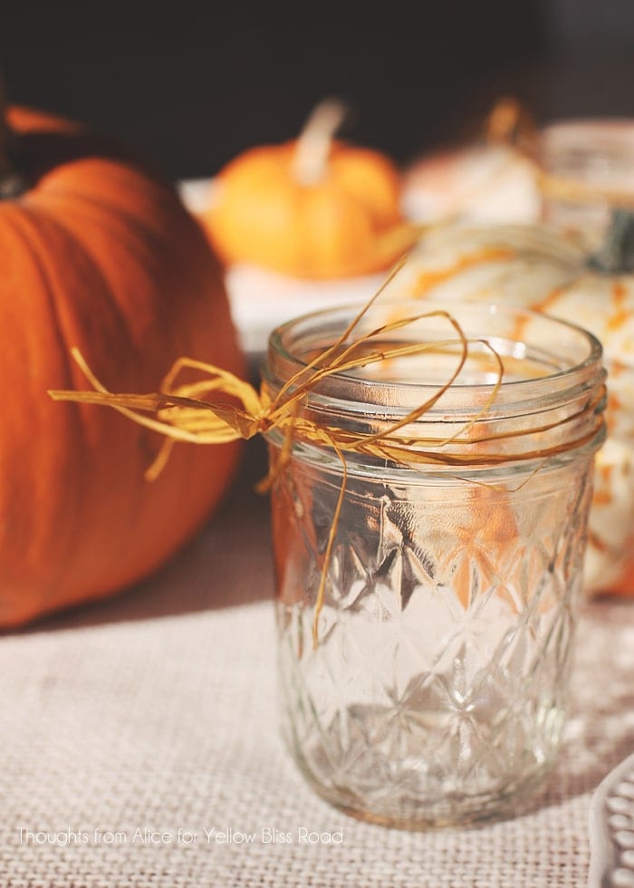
Of the two objects, the clear glass mason jar at (x=434, y=564) and the pumpkin stem at (x=317, y=142), the larger is the clear glass mason jar.
At its longest, the mason jar rim at (x=405, y=389) measures roughly 65 millimetres.
The physical width of the pumpkin stem at (x=317, y=142) comes out to 15 millimetres.
The mason jar rim at (x=405, y=389) sits 280 millimetres from the camera.
The estimated width of the small orange pumpkin at (x=308, y=206) is 84 millimetres.
A grasp on the yellow raffia bow at (x=284, y=414) requires a jaw opening of about 99 millimetres.
